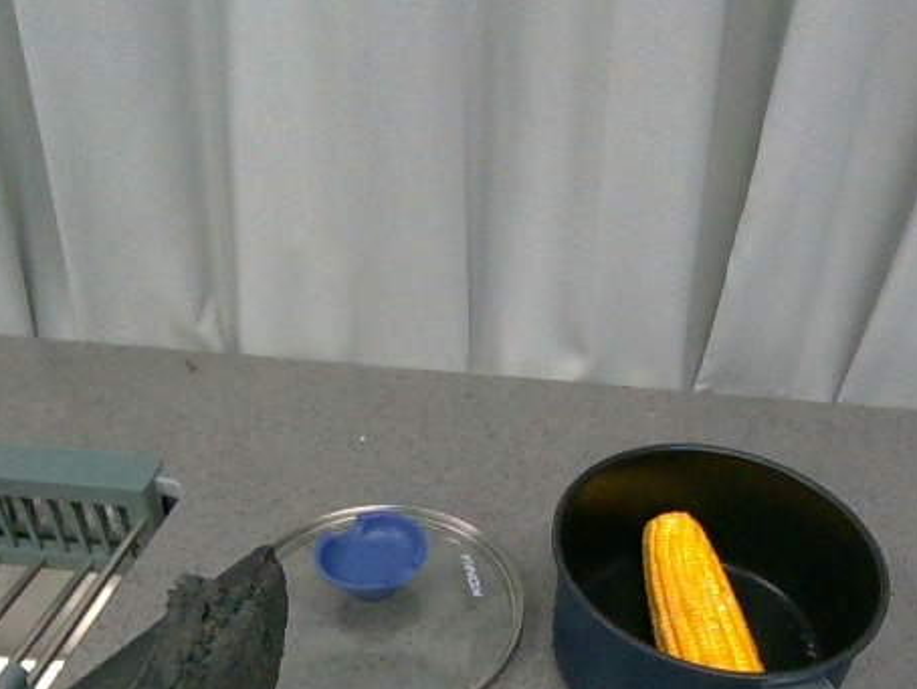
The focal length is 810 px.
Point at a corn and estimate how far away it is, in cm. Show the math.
Position in the image: (699, 625)
Edge pixels: (652, 618), (730, 585)
Size in the image = √((730 − 652)² + (618 − 585)²) = 85 px
True size ≈ 4.5 cm
Depth = focal length × true size / size in the image = 810 × 4.5 / 85 = 42.9 cm
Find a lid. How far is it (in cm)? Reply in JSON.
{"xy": [404, 625], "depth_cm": 47.1}
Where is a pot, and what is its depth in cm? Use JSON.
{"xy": [804, 560], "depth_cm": 47.9}
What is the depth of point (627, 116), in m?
0.579
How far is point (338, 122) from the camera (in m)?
0.606
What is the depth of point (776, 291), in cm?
65.1
